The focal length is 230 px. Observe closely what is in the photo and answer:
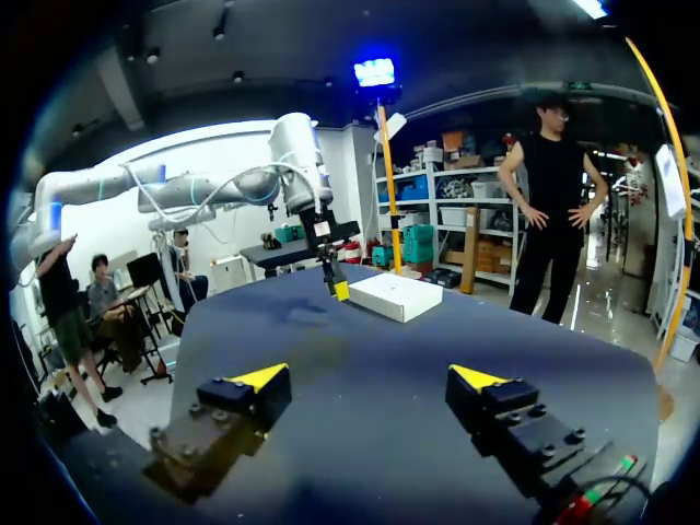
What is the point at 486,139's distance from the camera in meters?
1.986

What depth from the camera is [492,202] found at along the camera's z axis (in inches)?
85.25

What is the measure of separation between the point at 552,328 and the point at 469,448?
34.1cm

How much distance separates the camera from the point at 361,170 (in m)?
3.600

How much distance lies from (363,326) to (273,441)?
1.007ft

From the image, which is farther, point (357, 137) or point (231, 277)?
point (357, 137)

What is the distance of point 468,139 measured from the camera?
2131mm

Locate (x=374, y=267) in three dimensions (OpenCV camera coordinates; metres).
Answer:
(0.136, -0.184, 3.396)

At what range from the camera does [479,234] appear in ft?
8.028

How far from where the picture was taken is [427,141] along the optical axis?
10.105ft

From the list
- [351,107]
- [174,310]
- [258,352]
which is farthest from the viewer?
[351,107]

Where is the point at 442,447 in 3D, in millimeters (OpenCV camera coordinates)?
(85, 185, 192)

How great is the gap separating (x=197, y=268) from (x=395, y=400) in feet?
11.052

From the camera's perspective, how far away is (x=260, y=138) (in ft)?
9.067

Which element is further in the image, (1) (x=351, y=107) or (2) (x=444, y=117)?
(1) (x=351, y=107)

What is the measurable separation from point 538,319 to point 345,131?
13.676ft

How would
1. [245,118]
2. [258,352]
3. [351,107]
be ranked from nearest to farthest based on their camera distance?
[258,352] → [245,118] → [351,107]

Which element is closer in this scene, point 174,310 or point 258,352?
point 258,352

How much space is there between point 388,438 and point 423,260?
9.429 ft

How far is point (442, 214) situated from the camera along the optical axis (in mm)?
2807

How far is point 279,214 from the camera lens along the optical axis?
3.205 m

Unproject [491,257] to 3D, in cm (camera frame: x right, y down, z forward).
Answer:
(145.7, -25.7, 235.8)

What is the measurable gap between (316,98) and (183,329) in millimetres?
3814
